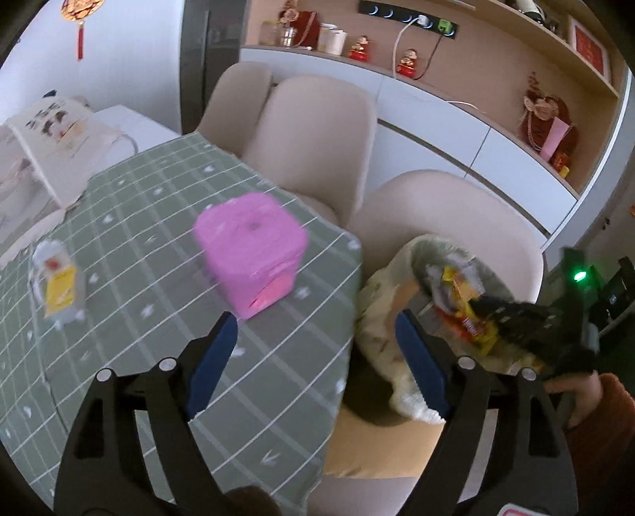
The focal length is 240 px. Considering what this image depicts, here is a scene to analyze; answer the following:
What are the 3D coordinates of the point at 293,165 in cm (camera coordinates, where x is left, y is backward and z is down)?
(8.0, -87.0, -32.9)

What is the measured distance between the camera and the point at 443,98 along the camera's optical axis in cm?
61.4

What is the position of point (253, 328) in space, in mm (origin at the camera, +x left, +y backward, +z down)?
(61, -232, 75)

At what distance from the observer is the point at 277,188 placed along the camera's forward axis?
387 mm

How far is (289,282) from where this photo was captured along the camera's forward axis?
234 millimetres

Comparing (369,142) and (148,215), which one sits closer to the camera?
(148,215)

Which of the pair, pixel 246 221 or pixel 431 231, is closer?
pixel 246 221

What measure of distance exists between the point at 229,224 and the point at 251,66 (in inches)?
39.90

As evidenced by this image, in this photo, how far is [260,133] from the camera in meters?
0.792

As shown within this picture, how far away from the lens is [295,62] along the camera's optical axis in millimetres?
838

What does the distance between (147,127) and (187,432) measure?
75.6cm

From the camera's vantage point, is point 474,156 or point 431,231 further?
point 474,156

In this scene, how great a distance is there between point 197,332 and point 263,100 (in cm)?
89.7

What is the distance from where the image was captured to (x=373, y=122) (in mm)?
711

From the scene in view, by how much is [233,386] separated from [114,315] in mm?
158

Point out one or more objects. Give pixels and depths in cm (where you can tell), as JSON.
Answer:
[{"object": "green checked tablecloth", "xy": [120, 357], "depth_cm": 17.3}, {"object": "printed paper bag", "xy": [47, 138]}, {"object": "pale bag", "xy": [380, 309], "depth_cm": 24.3}, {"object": "pink box", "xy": [249, 254], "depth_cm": 17.5}]

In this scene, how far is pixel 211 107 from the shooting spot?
0.957 meters

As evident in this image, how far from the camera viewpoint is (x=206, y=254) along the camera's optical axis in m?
0.176
